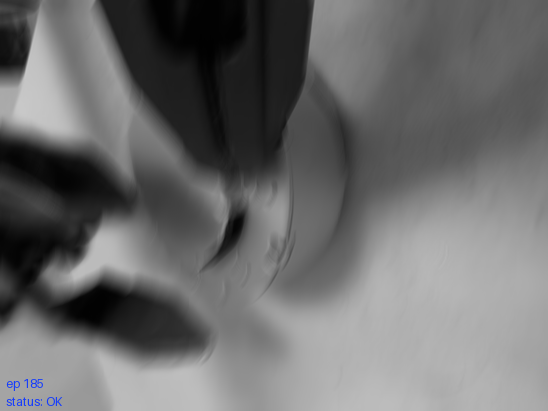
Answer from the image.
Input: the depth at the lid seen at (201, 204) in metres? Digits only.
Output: 0.130
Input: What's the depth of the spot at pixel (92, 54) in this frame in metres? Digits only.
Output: 0.238
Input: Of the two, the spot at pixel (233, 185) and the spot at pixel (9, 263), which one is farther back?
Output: spot at pixel (9, 263)
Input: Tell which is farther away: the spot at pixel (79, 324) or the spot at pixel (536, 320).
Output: spot at pixel (79, 324)
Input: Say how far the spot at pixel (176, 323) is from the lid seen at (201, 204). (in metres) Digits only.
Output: 0.053
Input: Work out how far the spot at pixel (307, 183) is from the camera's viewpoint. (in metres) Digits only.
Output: 0.103
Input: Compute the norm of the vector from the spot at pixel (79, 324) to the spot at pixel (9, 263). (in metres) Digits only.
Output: 0.037
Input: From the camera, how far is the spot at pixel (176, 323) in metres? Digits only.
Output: 0.148
